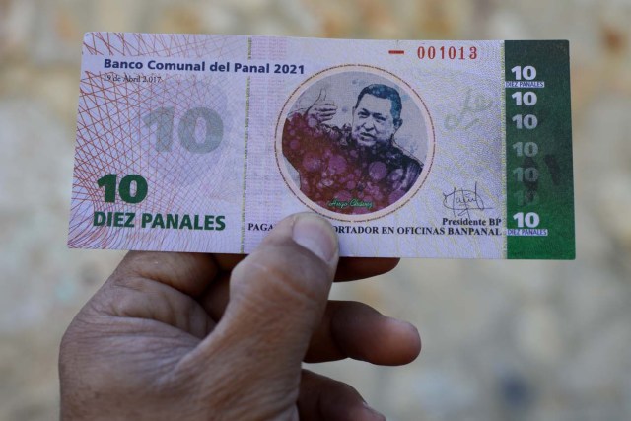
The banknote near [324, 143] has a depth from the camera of 25.2cm.
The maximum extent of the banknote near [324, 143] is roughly 14.8cm.
